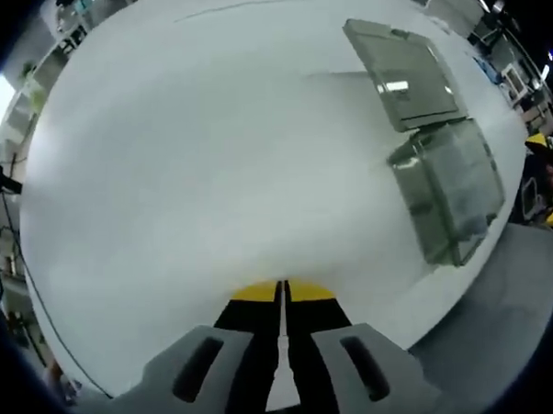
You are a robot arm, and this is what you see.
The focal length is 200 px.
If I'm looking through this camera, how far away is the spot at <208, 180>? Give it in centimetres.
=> 15
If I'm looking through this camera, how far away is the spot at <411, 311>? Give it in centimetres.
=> 13
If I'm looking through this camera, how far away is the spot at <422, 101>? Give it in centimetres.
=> 13
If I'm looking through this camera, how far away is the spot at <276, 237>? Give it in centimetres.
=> 14
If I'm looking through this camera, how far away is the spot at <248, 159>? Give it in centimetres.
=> 15
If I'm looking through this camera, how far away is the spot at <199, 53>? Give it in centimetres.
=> 18
